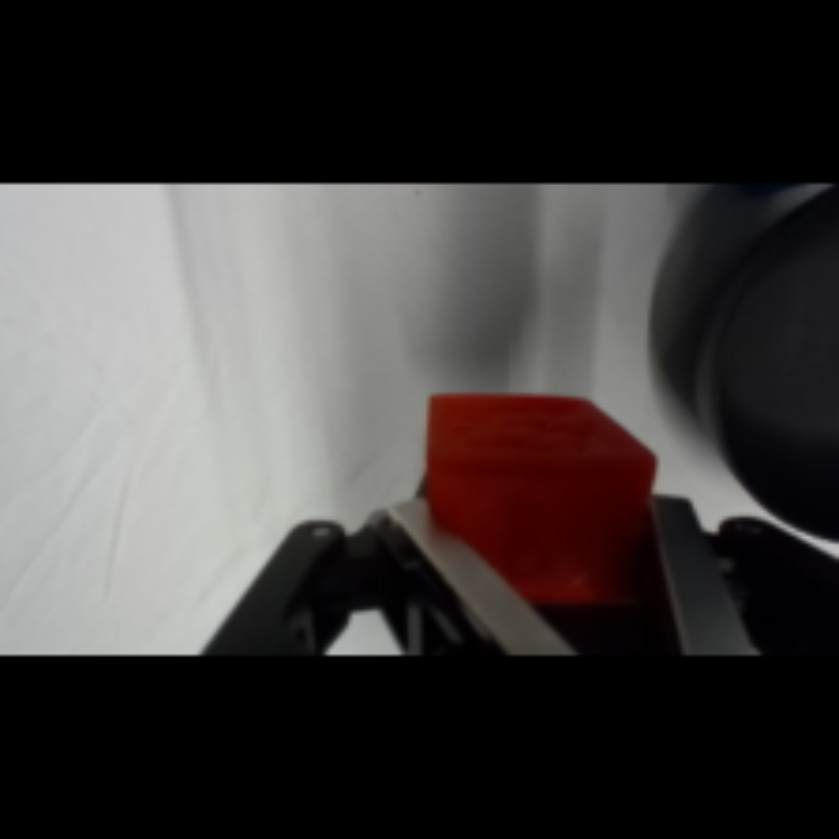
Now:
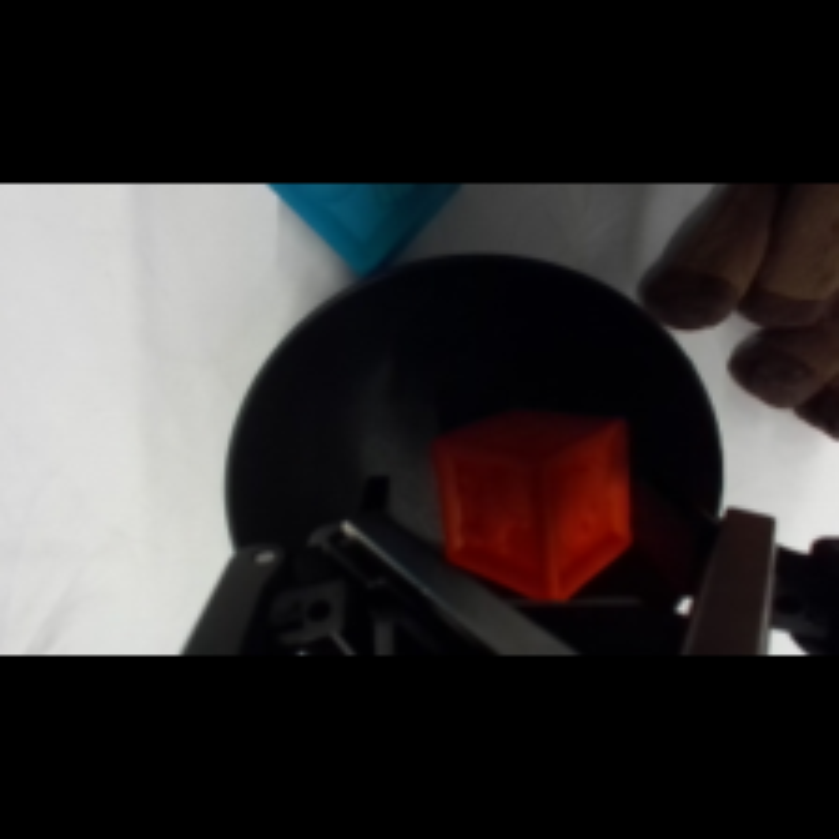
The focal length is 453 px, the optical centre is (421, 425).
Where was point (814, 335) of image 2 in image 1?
out of view
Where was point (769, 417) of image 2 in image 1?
out of view
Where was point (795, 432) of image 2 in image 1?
out of view
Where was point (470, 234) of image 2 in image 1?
out of view
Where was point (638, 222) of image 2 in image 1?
out of view
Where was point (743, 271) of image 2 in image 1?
out of view
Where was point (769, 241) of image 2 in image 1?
out of view
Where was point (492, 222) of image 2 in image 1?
out of view
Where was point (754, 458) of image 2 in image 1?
out of view
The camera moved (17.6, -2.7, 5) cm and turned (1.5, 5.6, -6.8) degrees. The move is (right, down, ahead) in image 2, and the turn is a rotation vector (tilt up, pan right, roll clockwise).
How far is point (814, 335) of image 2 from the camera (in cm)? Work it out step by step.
Match in image 1: out of view, so can't triangulate
Depth ≈ 18.9 cm
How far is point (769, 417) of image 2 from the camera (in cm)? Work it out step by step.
Match in image 1: out of view, so can't triangulate
Depth ≈ 21.7 cm
